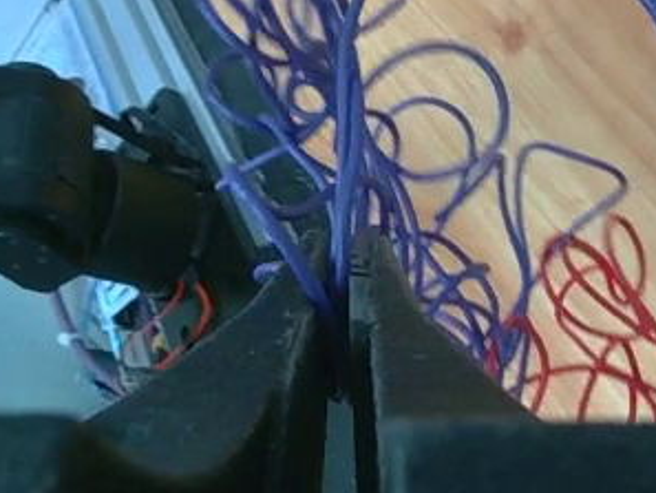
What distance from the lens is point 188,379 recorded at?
0.090 meters

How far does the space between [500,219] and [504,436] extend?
1.136 feet

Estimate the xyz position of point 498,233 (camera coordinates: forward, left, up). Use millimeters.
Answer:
(374, -68, 6)

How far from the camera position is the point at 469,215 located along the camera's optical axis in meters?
0.387

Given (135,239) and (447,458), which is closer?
(447,458)

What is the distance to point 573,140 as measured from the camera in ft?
1.173

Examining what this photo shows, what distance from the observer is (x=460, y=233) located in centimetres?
38.8

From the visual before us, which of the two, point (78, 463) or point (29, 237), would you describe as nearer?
point (78, 463)

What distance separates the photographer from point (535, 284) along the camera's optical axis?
35.6 centimetres

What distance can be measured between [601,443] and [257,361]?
0.063 metres

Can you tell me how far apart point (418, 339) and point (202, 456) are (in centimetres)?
3.7

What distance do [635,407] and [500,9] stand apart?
177 millimetres

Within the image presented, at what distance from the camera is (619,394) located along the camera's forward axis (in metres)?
0.323

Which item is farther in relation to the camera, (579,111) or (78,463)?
(579,111)

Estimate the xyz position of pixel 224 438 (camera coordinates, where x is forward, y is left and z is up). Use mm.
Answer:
(75, 8, -14)

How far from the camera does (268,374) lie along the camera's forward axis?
9.2 centimetres

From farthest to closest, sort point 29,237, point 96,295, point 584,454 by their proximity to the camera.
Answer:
1. point 96,295
2. point 29,237
3. point 584,454

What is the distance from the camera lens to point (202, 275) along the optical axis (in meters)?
0.486

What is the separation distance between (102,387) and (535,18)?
0.320 metres

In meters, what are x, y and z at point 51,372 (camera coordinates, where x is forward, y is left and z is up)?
(0.598, 0.166, -0.074)

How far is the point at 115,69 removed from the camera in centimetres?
63.0

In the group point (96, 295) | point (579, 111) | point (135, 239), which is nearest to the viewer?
point (579, 111)

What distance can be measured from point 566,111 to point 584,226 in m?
0.048
